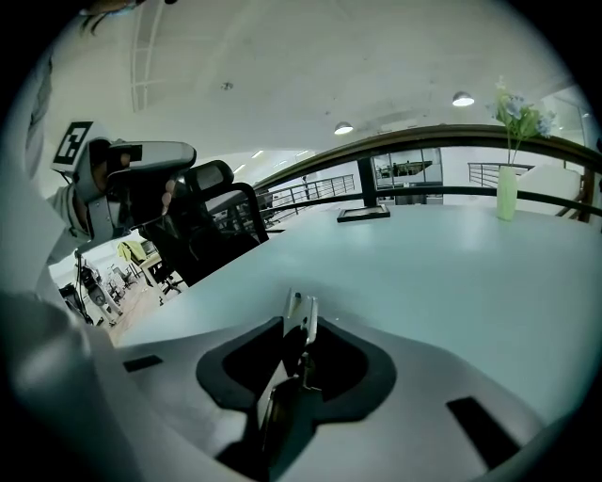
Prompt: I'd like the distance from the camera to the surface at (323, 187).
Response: The surface at (323, 187) sits about 458.6cm away.

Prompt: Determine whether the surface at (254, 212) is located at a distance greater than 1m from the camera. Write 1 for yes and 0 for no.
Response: 0

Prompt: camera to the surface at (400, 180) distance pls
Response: Roughly 449.9cm from the viewpoint.

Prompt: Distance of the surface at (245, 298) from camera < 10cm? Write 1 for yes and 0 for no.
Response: 0

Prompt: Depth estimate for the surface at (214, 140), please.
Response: 216.0cm.

